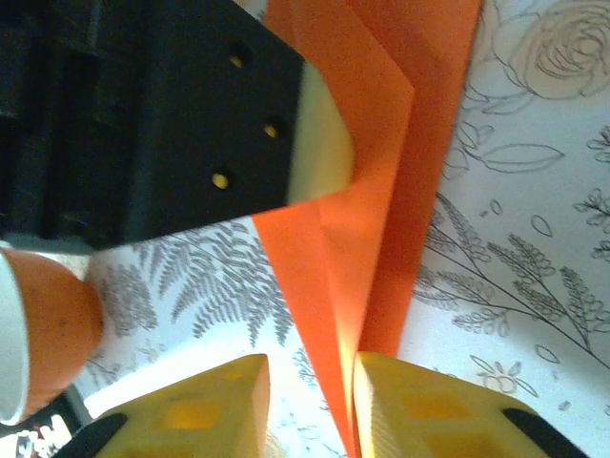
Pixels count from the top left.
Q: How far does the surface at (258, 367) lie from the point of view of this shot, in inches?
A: 3.2 in
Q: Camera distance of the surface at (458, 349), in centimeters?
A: 12.1 cm
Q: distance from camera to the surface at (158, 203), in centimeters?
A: 7.4 cm
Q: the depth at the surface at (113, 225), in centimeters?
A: 7.8 cm
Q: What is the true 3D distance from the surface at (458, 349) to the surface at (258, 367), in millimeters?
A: 73 mm
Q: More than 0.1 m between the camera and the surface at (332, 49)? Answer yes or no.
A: yes
